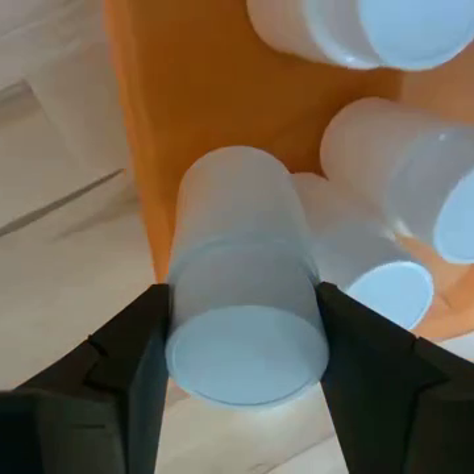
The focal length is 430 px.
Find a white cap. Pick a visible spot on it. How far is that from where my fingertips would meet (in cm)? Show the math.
Where the fingertips would meet: pixel (248, 307), depth ≈ 10.9 cm
White cap: pixel (246, 344), depth ≈ 8.7 cm
Ahead = object depth - fingertip depth = 8.7 - 10.9 = -2.2 cm
Right of the fingertips ≈ -0.2 cm
Down from the fingertips ≈ 0.4 cm
Total distance = √(ahead² + right² + down²) = √((-2.2)² + (-0.2)² + 0.4²) = 2.2 cm
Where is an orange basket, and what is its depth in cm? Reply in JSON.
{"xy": [217, 92], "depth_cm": 16.1}
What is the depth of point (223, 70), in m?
0.157
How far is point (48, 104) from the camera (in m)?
0.149
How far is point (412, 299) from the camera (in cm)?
12.4
